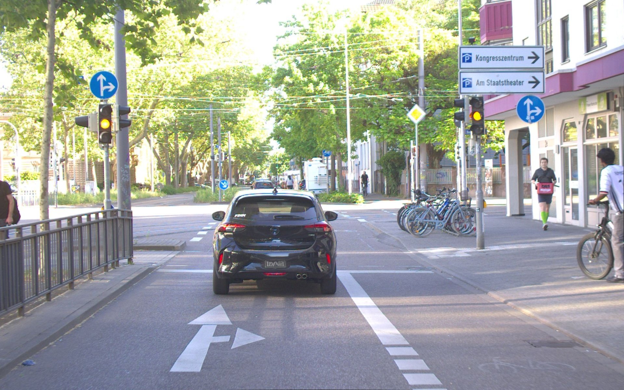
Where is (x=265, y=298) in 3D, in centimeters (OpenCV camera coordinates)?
(-60, 145, 1514)

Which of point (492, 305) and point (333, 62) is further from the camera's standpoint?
point (333, 62)

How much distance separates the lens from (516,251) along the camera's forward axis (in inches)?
904

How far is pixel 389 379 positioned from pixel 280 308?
205 inches

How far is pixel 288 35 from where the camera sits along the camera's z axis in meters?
69.0

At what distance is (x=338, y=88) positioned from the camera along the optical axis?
66.7 m

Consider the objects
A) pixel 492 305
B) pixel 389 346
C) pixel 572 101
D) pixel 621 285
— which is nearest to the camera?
pixel 389 346

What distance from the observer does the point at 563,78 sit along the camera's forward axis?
2689 centimetres

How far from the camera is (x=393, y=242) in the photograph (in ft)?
90.0

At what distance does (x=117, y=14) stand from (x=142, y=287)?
13.3 ft

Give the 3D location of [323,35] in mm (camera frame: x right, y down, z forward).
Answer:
(835, -9308, 66989)

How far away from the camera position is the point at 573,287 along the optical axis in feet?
51.5

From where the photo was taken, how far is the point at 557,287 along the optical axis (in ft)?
52.1

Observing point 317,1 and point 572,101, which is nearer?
point 572,101

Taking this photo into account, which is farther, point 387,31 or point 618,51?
point 387,31

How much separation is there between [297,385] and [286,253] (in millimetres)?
5727

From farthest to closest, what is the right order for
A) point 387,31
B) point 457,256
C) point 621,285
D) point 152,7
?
point 387,31 > point 457,256 > point 152,7 > point 621,285

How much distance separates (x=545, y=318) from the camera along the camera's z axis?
12576mm

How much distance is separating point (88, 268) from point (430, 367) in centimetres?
715

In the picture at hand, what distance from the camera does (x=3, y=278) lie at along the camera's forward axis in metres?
10.8

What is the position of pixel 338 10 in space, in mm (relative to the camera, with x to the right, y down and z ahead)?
(1719, -10938, 68044)

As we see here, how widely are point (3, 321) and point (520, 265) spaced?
1130 cm

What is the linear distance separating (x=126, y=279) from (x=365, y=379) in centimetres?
842
